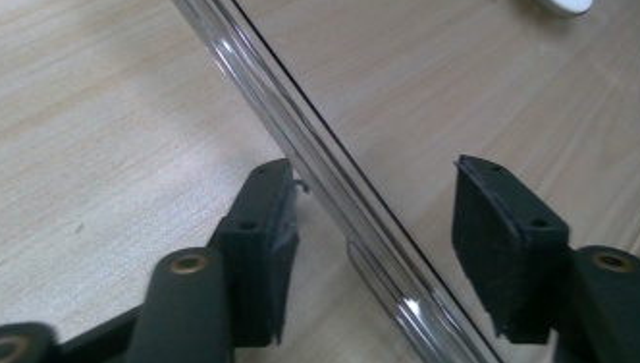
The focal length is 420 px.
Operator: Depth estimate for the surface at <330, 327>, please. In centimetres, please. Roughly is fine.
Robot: around 11 cm
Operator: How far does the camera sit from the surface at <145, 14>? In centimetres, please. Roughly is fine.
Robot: around 13 cm
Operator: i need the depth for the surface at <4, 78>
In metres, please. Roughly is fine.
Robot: around 0.11 m
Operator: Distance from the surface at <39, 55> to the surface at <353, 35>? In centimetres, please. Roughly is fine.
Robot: around 10 cm
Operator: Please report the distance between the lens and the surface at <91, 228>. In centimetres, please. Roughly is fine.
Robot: around 10 cm
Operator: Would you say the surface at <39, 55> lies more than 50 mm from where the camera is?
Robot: yes
